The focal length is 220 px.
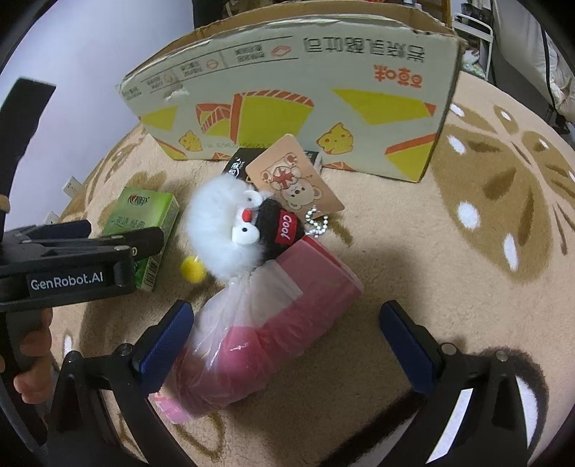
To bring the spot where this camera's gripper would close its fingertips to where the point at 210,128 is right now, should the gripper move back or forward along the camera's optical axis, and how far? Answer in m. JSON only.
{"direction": "forward", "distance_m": 0.022}

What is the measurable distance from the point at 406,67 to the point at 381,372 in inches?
5.97

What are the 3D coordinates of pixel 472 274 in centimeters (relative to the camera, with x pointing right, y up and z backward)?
(11.6, -2.3, -10.1)

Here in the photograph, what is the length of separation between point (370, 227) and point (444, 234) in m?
0.053

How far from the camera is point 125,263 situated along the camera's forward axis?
73 millimetres

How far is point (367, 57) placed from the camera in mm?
72

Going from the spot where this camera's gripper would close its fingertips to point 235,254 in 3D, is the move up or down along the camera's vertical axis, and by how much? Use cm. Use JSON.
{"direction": "up", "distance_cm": 2.9}

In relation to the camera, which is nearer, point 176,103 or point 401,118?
point 401,118

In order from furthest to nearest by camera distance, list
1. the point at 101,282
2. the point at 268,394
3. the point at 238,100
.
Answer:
the point at 238,100 → the point at 268,394 → the point at 101,282

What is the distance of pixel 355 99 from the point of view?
0.322 feet

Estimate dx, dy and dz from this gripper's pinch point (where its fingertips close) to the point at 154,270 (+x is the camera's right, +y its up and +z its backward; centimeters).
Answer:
(-9.8, 1.3, -1.1)

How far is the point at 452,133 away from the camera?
153 millimetres

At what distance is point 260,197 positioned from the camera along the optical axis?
116 mm

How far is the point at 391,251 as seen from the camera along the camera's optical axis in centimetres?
12.2

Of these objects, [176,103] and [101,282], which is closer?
[101,282]

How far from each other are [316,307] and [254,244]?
1.65 inches

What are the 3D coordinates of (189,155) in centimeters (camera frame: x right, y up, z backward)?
(-9.5, 8.2, -19.3)

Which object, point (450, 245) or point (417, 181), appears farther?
point (417, 181)

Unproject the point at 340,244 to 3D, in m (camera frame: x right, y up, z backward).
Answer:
(0.033, -0.003, -0.131)

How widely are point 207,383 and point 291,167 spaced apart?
4.48 inches

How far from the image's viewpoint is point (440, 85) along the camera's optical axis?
6.8cm

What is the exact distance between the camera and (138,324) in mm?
128

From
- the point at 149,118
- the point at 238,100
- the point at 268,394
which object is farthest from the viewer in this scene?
the point at 149,118

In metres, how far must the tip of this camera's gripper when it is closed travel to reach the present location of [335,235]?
0.048

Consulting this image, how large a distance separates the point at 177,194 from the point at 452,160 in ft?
0.797

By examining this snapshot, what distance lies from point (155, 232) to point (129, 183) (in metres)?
0.149

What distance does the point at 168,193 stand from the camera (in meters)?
0.152
